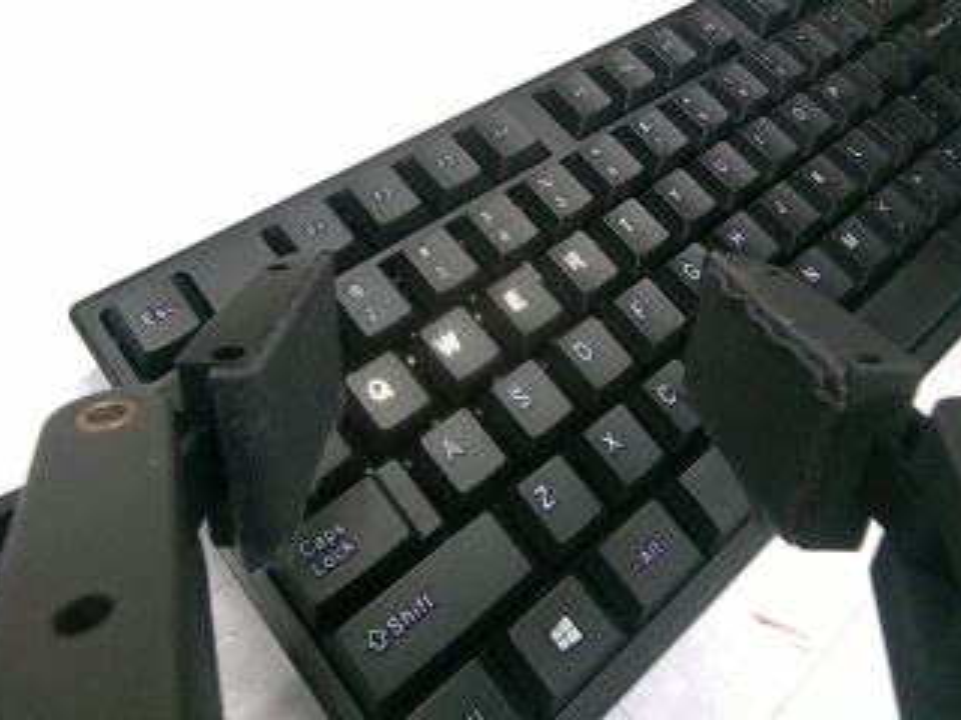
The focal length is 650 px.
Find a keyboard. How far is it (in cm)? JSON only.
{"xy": [815, 136], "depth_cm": 18.7}
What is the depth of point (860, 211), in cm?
17.9
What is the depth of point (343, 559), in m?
0.118
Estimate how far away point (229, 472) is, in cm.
7.8
